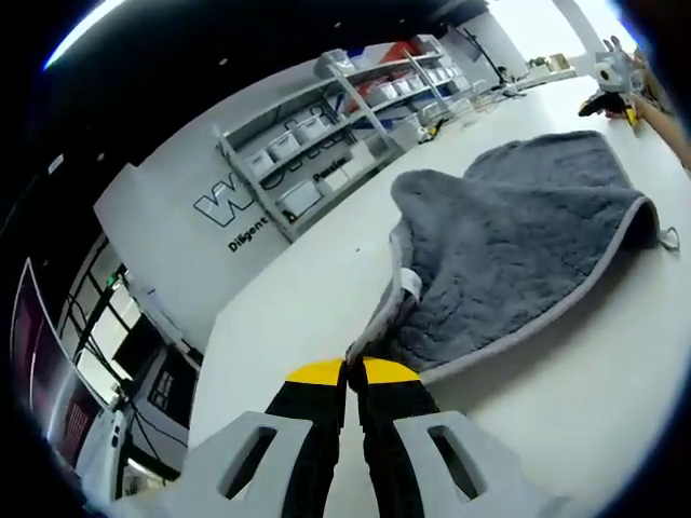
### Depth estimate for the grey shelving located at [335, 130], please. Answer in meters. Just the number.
2.06

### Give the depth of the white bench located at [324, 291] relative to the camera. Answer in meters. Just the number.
0.39

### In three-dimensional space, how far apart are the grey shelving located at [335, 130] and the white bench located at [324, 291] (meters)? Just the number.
2.15

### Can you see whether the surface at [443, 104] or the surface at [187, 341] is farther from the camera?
surface at [443, 104]

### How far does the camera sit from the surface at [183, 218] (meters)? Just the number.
2.03

